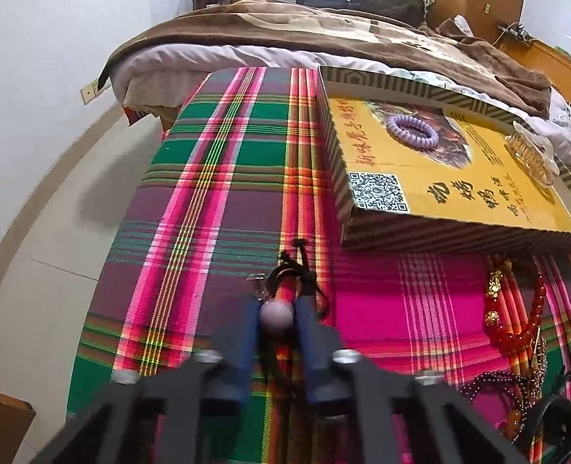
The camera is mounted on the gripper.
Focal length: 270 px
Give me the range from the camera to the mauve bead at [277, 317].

11.4 centimetres

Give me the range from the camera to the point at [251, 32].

62.8 centimetres

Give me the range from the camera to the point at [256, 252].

15.0 centimetres

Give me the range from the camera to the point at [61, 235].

75.3 centimetres

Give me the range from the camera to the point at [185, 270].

14.1 centimetres

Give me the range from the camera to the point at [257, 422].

9.5 centimetres

